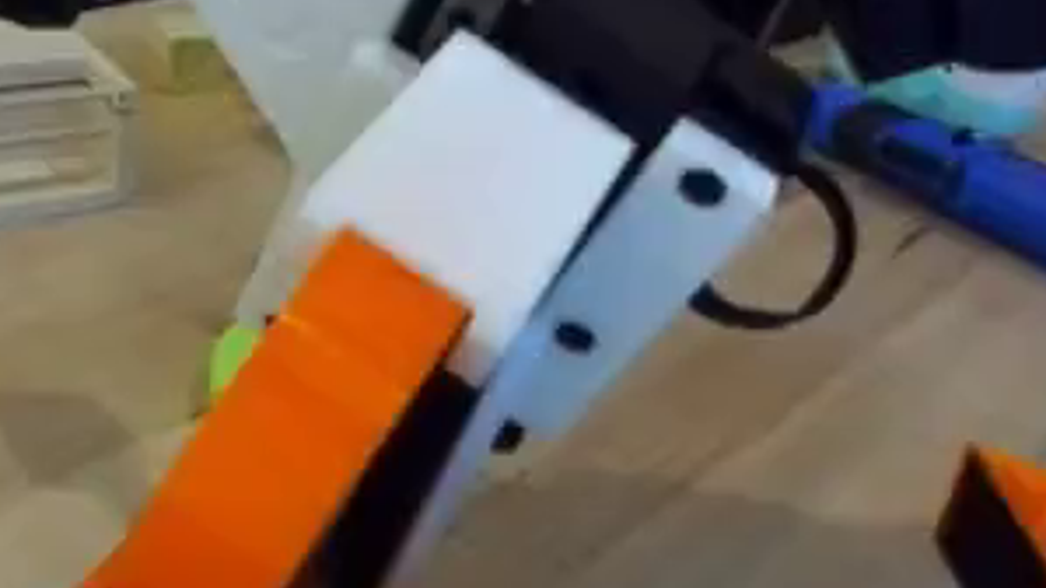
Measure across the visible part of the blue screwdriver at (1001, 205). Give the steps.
Real span: about 4.1 cm
Opposite edges: (988, 236), (1022, 159)
Span in pixels = sqrt((1022 - 988)^2 + (236 - 159)^2) = 84 px
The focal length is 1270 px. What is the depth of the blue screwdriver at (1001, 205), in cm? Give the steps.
Distance = focal length * real span / span in pixels = 1270 * 4.1 / 84 = 62.0 cm
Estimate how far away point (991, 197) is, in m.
0.654
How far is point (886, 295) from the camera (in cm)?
60.6
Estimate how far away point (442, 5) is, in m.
0.209
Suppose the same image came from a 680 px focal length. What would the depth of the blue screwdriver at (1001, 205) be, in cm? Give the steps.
Distance = focal length * real span / span in pixels = 680 * 4.1 / 84 = 33.2 cm
